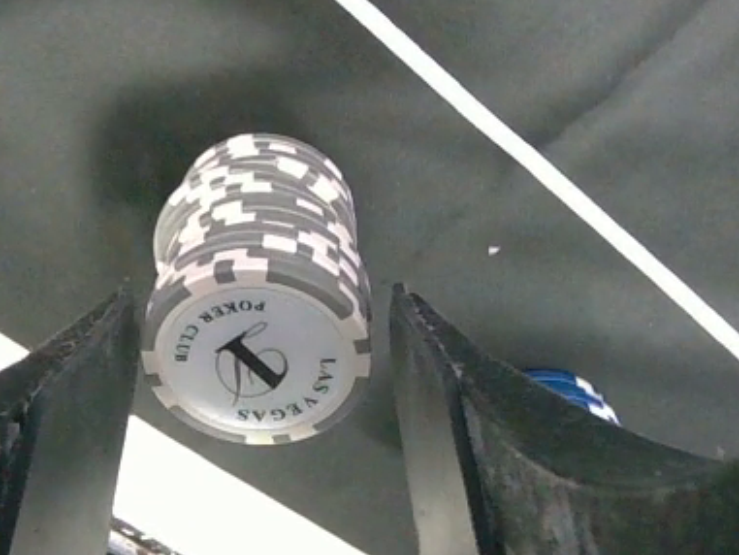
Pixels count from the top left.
pixel x=18, y=295 distance from viewpoint = 184 mm
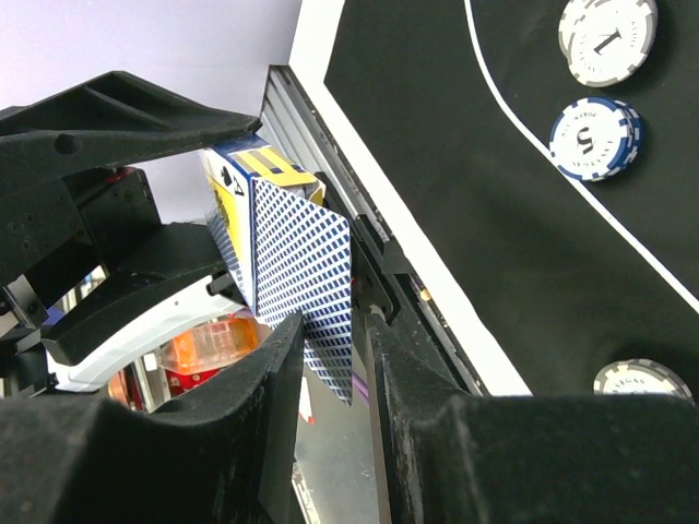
pixel x=274, y=442 distance from viewpoint = 90 mm
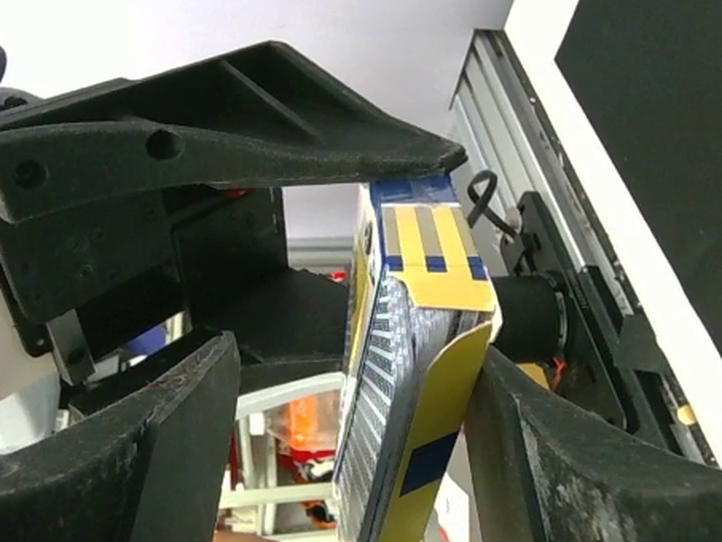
pixel x=294, y=26 distance from viewpoint = 557 mm
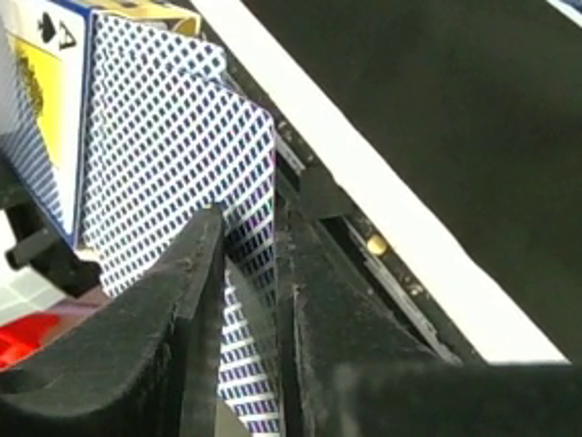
pixel x=523, y=41 distance from viewpoint = 337 mm
